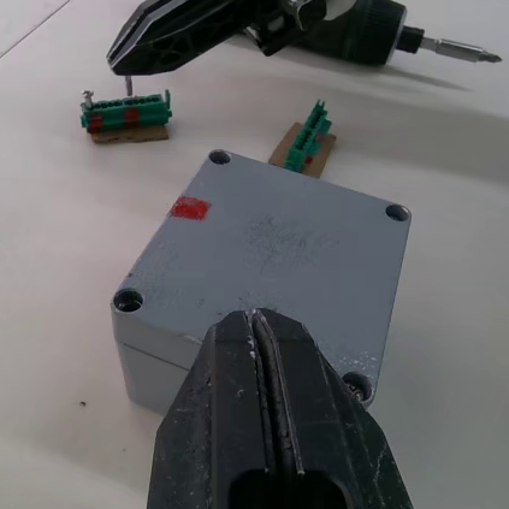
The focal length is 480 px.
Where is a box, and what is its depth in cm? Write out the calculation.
Location: (265, 271)
Edge pixels: (130, 269), (388, 322)
Apparent size = √((388 − 130)² + (322 − 269)²) = 263 px
Actual size ≈ 6.6 cm
Distance from the camera = focal length × actual size / apparent size = 480 × 6.6 / 263 = 12.0 cm
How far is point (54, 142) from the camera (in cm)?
22.9
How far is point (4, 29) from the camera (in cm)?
29.0
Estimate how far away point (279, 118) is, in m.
0.25
